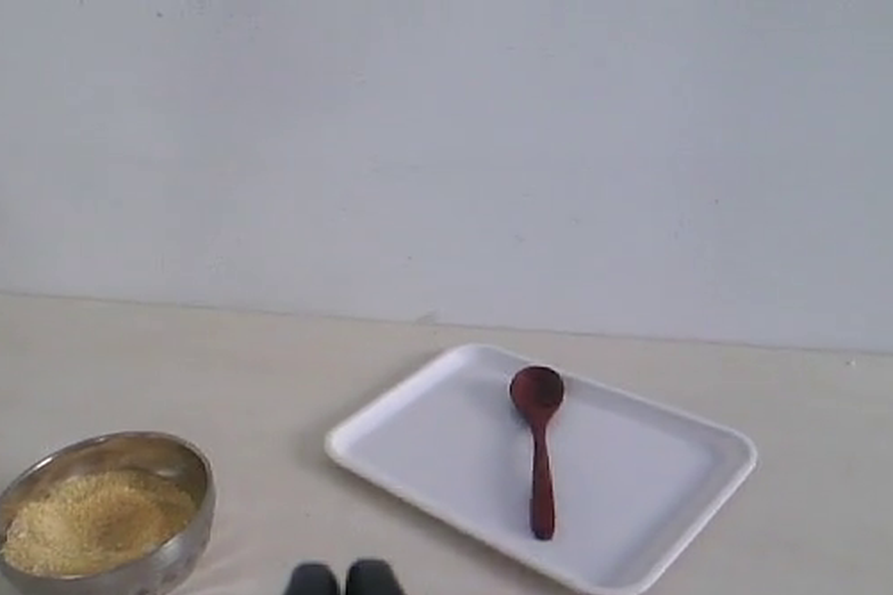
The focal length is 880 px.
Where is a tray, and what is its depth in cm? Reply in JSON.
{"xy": [646, 471], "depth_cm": 61.8}
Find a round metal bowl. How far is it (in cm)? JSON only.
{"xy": [114, 592], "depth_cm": 51.7}
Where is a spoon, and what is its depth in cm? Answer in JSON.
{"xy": [535, 387], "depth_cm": 69.7}
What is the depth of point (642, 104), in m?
0.656
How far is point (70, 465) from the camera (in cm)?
60.2
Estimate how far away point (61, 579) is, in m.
0.507
